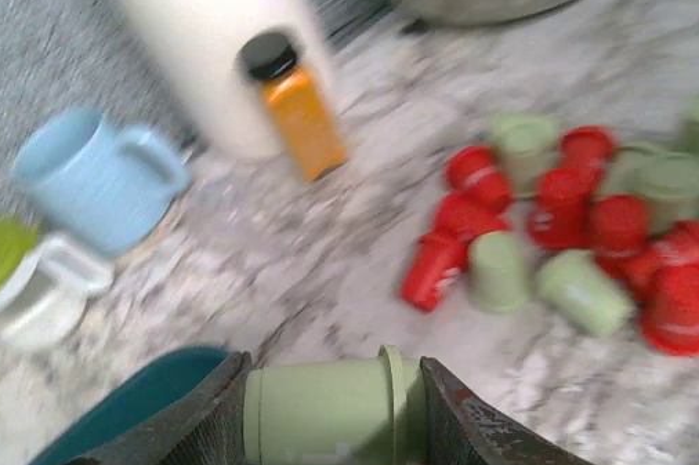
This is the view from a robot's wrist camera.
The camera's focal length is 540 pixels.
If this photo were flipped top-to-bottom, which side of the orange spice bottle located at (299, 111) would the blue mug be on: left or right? left
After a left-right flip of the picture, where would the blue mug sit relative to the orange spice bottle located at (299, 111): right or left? right
